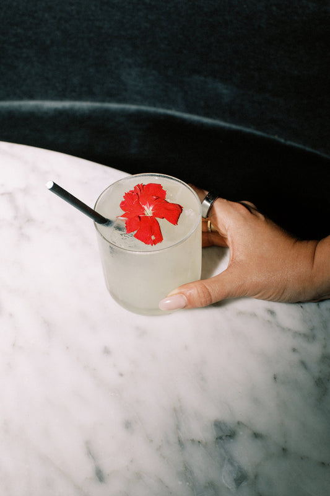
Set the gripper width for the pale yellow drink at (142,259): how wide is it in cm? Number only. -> 8.3
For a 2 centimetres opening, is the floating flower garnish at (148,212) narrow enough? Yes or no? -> No.
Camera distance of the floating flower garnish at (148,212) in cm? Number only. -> 39.5
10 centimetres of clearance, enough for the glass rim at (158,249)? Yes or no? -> Yes.
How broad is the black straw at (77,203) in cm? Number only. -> 0.6
